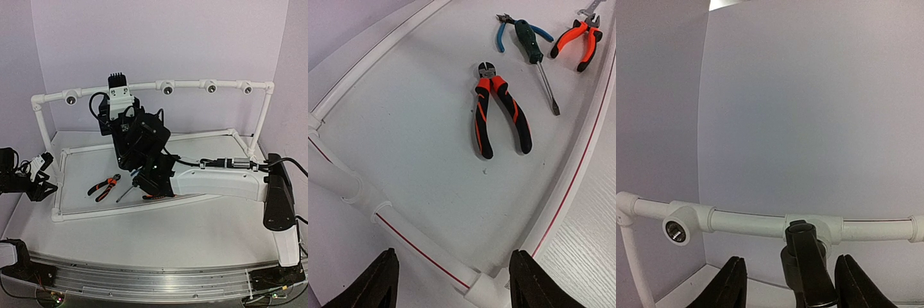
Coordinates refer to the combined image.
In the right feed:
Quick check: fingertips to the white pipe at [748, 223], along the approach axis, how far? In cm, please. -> 11.5 cm
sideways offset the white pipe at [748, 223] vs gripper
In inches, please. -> 1.8 in to the left
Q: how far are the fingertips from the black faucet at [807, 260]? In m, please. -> 0.008 m
